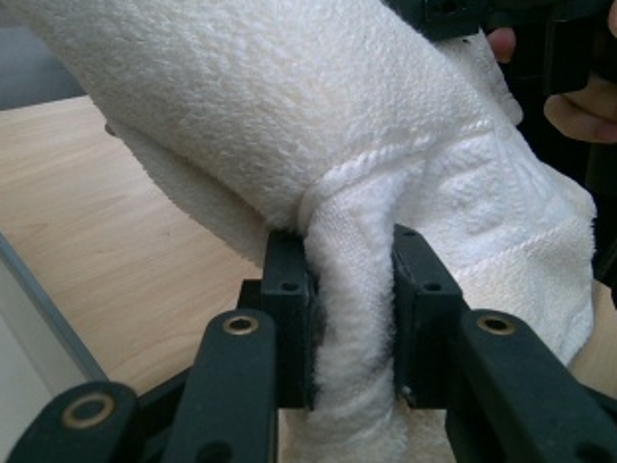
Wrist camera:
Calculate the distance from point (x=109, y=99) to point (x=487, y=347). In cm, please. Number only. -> 8.3
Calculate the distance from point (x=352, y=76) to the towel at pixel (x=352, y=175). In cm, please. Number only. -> 2.1
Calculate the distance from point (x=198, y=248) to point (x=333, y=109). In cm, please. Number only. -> 29.2
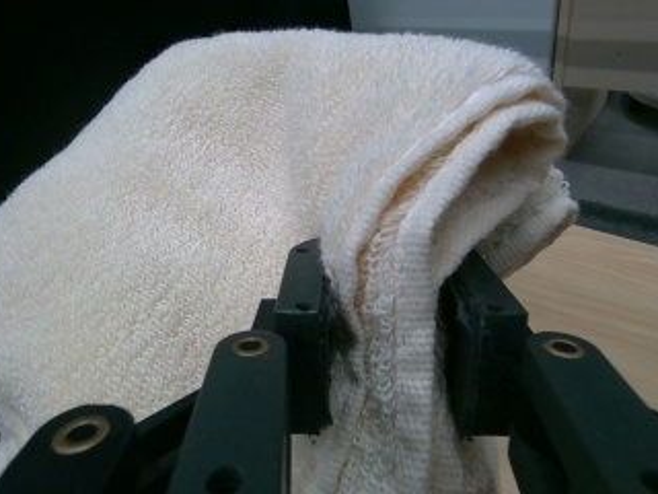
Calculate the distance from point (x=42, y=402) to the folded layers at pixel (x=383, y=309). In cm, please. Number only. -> 8.8
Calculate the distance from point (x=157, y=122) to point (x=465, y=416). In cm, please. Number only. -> 11.7
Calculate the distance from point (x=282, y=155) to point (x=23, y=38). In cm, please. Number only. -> 105.5
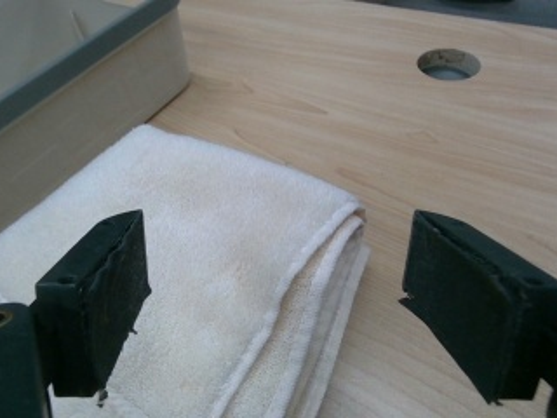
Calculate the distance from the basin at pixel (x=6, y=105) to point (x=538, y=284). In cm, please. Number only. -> 25.1
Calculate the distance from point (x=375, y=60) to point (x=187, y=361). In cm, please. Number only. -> 30.4
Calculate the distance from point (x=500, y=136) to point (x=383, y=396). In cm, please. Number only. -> 19.8
